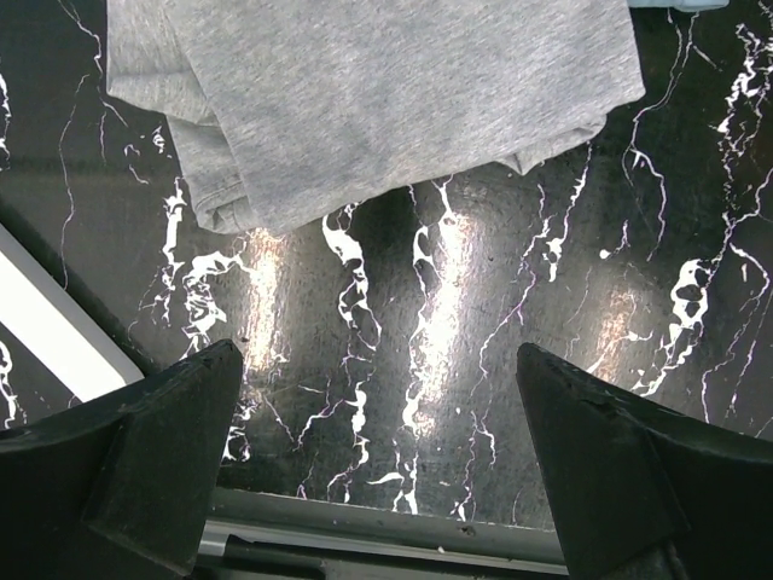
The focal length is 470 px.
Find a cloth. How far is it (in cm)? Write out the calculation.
Position in the image: (307, 108)
Edge pixels: (167, 116), (604, 116)
Size in pixels = 604 - 167 = 437 px
Real size ≈ 23.0 cm
Distance = focal length * real size / size in pixels = 470 * 23.0 / 437 = 24.7 cm
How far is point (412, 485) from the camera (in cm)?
31.6
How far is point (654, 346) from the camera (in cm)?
29.8
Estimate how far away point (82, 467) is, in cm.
7.0
